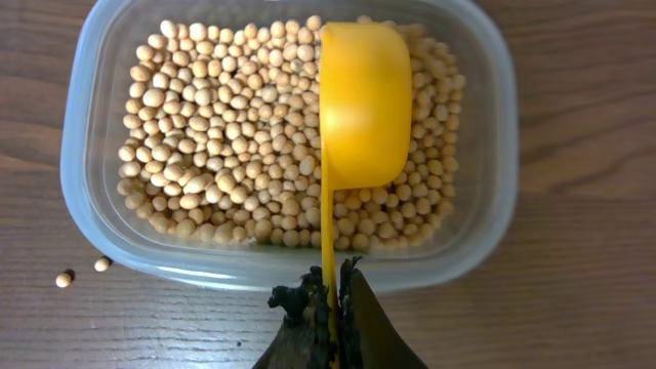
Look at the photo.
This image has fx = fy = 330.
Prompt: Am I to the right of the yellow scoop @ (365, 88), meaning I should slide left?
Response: No.

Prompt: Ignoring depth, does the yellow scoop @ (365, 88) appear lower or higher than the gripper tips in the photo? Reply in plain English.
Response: The yellow scoop @ (365, 88) is higher in the photo.

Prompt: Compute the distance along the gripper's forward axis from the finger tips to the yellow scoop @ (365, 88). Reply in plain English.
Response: Looking down the gripper's axis, the fingertips are behind the yellow scoop @ (365, 88) by 42mm.

